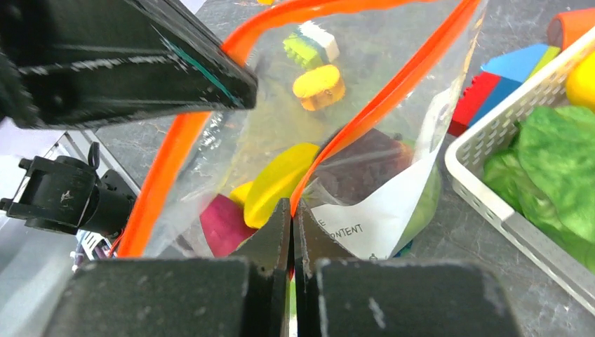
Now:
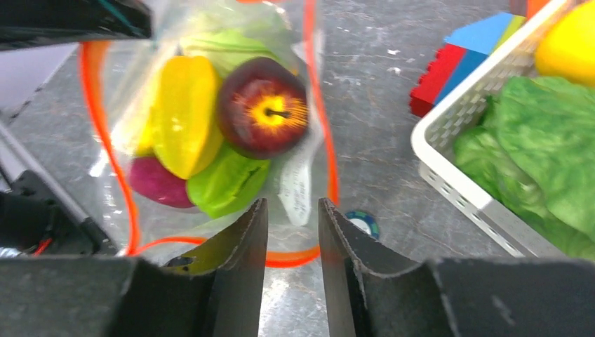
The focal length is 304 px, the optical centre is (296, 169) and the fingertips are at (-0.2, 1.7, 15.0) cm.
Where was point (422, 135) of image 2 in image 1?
[453, 154]
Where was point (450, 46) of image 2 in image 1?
[485, 74]
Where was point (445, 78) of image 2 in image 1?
[479, 103]
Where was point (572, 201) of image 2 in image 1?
[582, 215]
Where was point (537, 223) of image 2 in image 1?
[555, 235]
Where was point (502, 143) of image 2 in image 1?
[523, 164]
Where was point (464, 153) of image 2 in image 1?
[490, 171]
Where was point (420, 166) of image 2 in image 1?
[453, 181]
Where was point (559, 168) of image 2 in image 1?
[570, 188]
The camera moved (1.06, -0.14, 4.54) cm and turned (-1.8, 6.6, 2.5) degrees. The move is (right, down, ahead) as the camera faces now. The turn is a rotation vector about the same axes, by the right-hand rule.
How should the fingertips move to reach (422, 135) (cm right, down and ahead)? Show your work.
Same point in image 1: (453, 154)
Lens distortion: small, but the parallax is too slight for a reliable depth
Depth ≈ 20.4 cm
Right of the camera = (x - centre x) · depth / focal length = (422 - 296) · 20.4 / 304 = 8.5 cm
Down from the camera = (y - centre y) · depth / focal length = (135 - 169) · 20.4 / 304 = -2.3 cm
Offset = (right, down, depth) - fingertips = (8.5, -2.3, 20.4) - (-0.2, 1.7, 15.0) = (8.7, -4.0, 5.4) cm
Is that point where the fingertips would close? no
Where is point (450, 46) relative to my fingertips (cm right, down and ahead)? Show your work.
Same point in image 1: (485, 74)
Lens distortion: small
Without the rotation = (485, 74) rotated by (1.8, -6.6, -2.5) degrees = (437, 62)
Parallax in y = 62 - 46 = 16 px
Pixels from centre = 62 - 169 = -107 px
Depth = (focal length · move down - pixels from centre · move ahead) / parallax = (304 · (-0.14) - (-107) · 4.54) / 16 = (-42.56 - (-485.78)) / 16 = 443.22 / 16 = 27.7 cm
Right of the camera ≈ 14.2 cm
Down from the camera ≈ -11.3 cm
Offset = (right, down, depth) - fingertips = (14.2, -11.3, 27.7) - (-0.2, 1.7, 15.0) = (14.4, -13.0, 12.7) cm
Is that point where the fingertips would close? no
